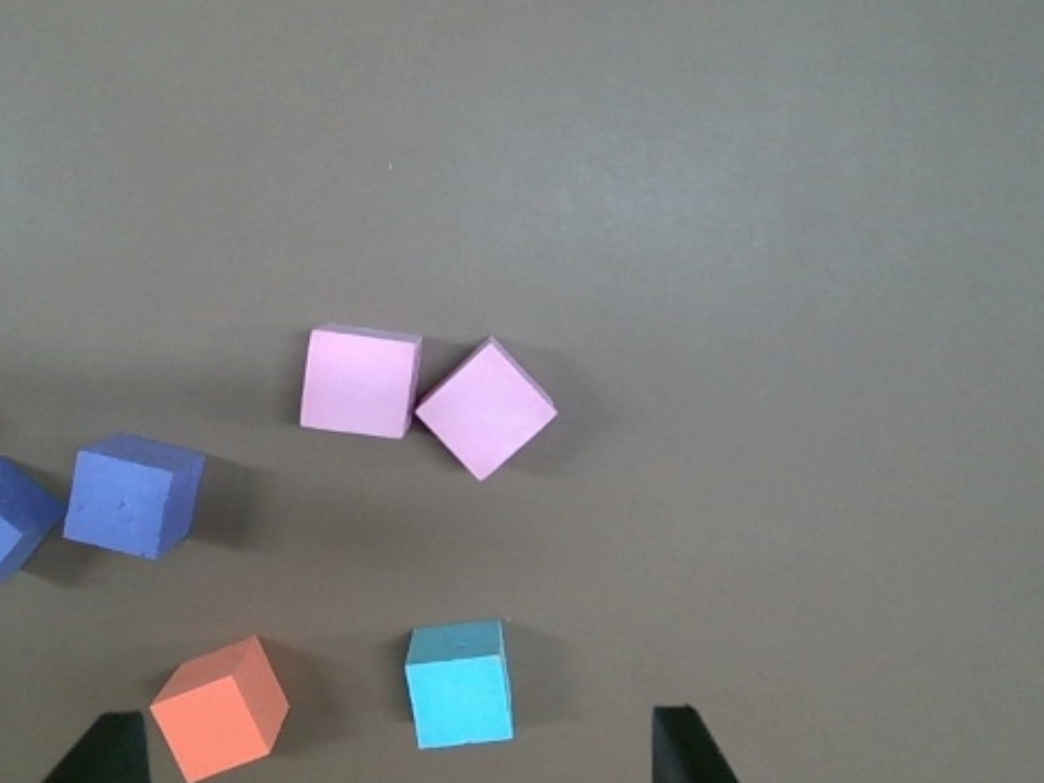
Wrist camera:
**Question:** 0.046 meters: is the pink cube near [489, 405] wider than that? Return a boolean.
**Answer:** true

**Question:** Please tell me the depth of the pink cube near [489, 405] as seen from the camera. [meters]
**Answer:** 0.509 meters

